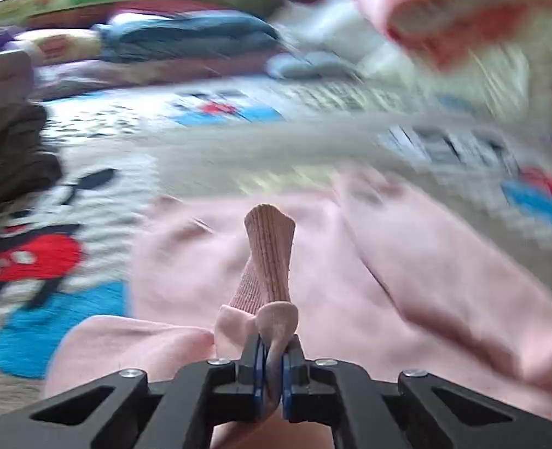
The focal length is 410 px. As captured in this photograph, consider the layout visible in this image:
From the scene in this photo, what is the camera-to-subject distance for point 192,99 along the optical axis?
85.8 cm

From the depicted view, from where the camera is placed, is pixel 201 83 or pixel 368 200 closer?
pixel 368 200

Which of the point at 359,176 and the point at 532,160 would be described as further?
the point at 532,160

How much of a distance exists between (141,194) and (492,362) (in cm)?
34.4

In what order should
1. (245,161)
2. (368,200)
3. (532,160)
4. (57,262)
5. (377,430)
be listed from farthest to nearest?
(532,160) > (245,161) > (368,200) > (57,262) > (377,430)

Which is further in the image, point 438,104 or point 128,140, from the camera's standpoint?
point 438,104

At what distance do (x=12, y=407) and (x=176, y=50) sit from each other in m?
1.235

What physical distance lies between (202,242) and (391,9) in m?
0.883

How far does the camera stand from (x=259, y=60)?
1269 millimetres

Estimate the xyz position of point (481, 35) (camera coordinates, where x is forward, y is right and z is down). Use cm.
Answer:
(85.1, 51.2, -48.1)

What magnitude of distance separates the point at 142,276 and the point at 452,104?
0.862 meters

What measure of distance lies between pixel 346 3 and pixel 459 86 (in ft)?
2.489

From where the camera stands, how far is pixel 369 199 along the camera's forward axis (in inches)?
13.64

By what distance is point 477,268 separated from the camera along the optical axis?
0.260 meters

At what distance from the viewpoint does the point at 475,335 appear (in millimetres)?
206

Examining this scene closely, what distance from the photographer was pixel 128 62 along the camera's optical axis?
1.150m

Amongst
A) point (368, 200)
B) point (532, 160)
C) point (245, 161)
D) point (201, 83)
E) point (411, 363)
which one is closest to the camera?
point (411, 363)

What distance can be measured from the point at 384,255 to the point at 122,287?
0.588 feet

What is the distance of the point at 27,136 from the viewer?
418mm

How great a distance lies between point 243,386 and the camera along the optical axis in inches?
3.88

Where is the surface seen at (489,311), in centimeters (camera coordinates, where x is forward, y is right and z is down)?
(22.4, 13.2, 5.2)

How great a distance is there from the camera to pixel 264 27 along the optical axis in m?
1.300

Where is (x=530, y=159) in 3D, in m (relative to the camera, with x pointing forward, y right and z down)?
(0.572, 0.418, -0.112)
